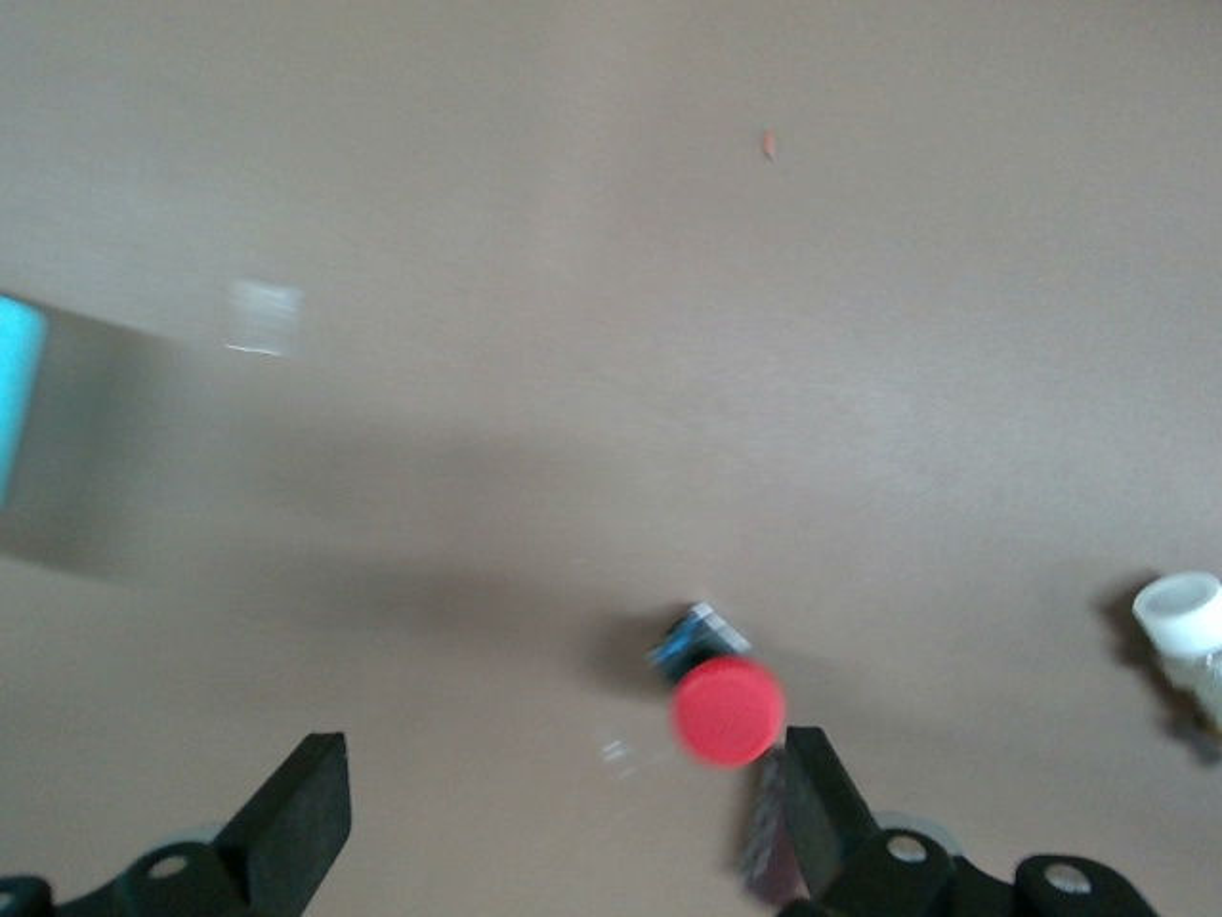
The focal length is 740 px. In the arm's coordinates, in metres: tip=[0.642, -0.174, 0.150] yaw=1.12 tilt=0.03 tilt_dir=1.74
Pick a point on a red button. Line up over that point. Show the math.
Red button: at (728, 713)
Spot straight below the gripper: (586, 579)
Error right in the image ≈ 0.050 m
Error up in the image ≈ -0.029 m
Image right, in the arm's axes = (cos(yaw), sin(yaw)) = (cos(1.12), sin(1.12)) = (0.436, 0.900)
Image up, in the arm's axes = (-sin(yaw), cos(yaw)) = (-0.900, 0.436)
Move = error right × image right + error up × image up = 0.050 × (0.436, 0.900) + (-0.029) × (-0.900, 0.436) = (0.048, 0.032) m
Goal = tip + move = (0.642, -0.174) + (0.048, 0.032) = (0.690, -0.142) m
Distance to move = √(0.048² + 0.032²) = 0.058 m
Lined up already (within 0.02 m)? 0.058 ≥ 0.02, so no
